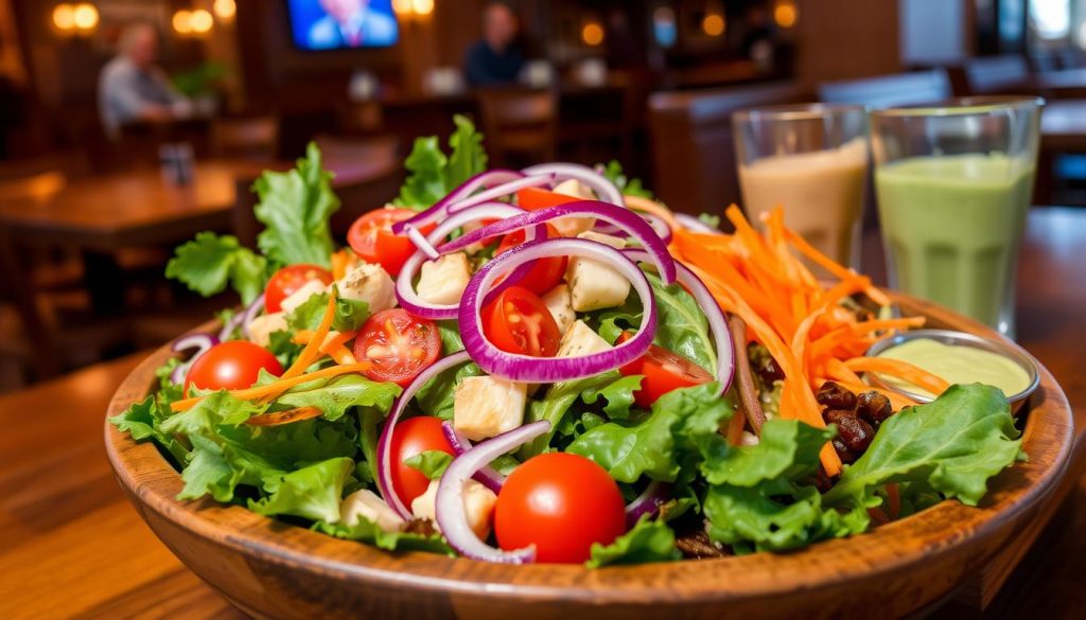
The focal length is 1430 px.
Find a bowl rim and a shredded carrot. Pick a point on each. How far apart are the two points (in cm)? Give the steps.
Bowl rim: at (619, 580), depth ≈ 32.7 cm
Shredded carrot: at (278, 386), depth ≈ 41.6 cm
Offset across the image ≈ 10.2 cm
Depth offset = 41.6 − 32.7 = 8.9 cm
Distance = √(offset across the image² + depth offset²) = √(10.2² + 8.9²) = 13.5 cm
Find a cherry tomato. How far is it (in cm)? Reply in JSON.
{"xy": [558, 508], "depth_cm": 35.9}
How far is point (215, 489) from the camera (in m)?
0.374
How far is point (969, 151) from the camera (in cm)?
61.7
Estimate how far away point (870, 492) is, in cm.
37.7
